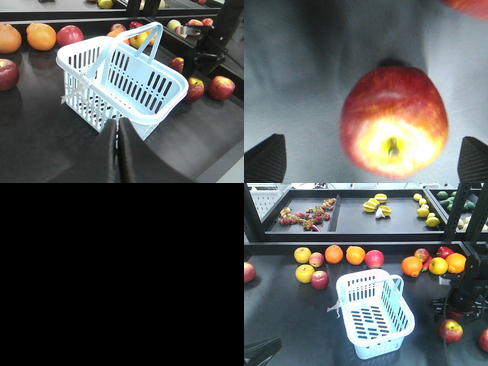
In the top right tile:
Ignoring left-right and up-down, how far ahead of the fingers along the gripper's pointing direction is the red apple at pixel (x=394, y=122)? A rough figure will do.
0.03 meters
